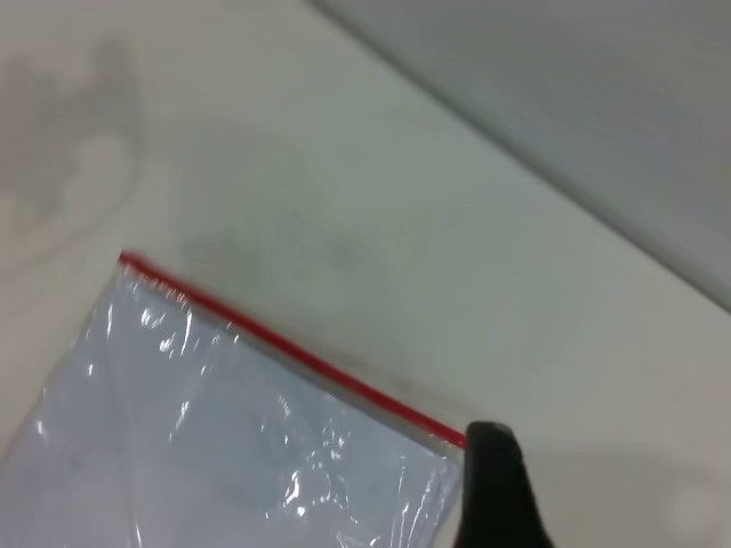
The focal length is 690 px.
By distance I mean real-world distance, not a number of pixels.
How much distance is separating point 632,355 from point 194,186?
0.372 m

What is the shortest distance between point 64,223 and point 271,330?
208mm

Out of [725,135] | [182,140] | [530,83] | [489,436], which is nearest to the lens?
[489,436]

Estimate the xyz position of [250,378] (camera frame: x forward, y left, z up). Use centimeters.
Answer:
(53.8, 8.4, -7.6)

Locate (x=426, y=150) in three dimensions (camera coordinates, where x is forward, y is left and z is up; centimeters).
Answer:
(57.2, -5.5, 10.7)

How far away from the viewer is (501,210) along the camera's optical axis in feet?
1.804

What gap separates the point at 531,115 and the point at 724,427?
262mm

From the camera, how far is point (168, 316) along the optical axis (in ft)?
1.840

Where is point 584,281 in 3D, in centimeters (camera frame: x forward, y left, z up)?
(52.6, -17.0, -0.1)

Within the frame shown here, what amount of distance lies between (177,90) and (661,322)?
0.443 metres

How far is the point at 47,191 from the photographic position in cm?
60.8

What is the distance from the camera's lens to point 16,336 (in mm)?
575

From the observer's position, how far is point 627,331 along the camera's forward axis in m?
0.512

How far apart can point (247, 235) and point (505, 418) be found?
249 mm

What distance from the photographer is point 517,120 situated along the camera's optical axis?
0.546 m

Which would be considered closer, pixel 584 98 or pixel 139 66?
pixel 584 98

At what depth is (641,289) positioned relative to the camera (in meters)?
0.519

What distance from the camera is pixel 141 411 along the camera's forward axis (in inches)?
21.36

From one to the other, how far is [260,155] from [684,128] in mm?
325

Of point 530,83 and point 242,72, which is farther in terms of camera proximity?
point 242,72

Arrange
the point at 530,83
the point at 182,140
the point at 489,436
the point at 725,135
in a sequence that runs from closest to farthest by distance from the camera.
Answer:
the point at 489,436 < the point at 725,135 < the point at 530,83 < the point at 182,140

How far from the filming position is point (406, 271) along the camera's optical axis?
54.6cm
